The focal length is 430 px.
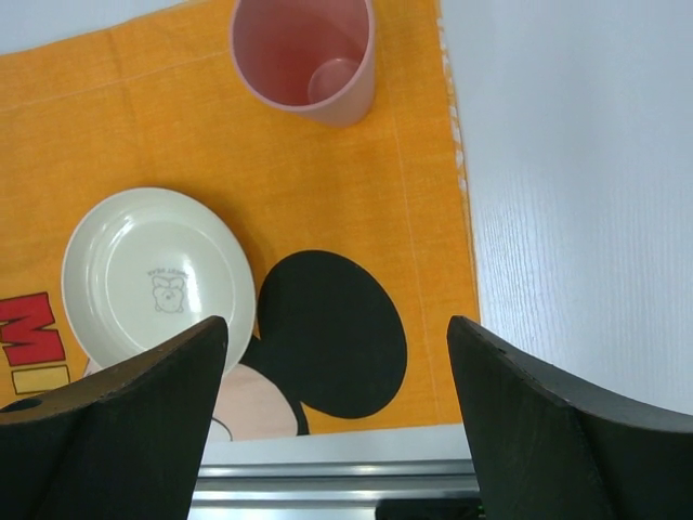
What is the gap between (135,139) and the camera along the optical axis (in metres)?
0.40

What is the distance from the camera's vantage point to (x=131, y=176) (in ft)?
1.33

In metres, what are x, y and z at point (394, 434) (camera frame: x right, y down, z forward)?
(0.046, 0.162, 0.399)

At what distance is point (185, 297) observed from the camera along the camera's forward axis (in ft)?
1.35

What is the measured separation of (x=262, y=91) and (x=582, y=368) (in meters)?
0.34

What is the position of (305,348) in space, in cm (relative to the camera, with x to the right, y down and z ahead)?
(-3.8, 8.0, 40.0)

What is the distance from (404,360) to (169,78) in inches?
13.25

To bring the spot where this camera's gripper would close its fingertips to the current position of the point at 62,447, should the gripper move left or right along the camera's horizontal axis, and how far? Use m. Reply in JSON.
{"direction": "left", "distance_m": 0.038}

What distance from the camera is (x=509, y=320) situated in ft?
1.21

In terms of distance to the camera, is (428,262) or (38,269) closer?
(428,262)

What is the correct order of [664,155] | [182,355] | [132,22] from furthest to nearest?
[132,22] > [664,155] > [182,355]

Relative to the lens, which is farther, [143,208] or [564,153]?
[143,208]

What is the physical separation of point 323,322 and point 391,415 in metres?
0.11

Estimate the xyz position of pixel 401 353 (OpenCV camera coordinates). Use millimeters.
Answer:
(50, 82, 385)

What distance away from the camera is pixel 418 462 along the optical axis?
0.40 meters

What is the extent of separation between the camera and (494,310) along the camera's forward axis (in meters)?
0.37

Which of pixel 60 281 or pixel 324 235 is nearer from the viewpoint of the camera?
pixel 324 235

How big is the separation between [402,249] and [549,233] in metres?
0.12

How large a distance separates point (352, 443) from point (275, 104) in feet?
1.03

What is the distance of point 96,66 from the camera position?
0.40 meters

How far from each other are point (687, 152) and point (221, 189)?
38.8cm

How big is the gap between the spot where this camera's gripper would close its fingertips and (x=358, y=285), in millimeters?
235

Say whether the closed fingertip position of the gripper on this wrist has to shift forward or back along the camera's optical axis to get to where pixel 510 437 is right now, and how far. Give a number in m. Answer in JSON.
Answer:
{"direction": "back", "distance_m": 0.054}

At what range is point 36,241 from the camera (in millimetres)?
433

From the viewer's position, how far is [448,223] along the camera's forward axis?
36.3 cm

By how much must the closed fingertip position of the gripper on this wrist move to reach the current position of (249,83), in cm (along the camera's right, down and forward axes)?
(-5.4, -12.7, 10.3)

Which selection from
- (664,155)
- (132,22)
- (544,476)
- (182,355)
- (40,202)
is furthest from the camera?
(40,202)
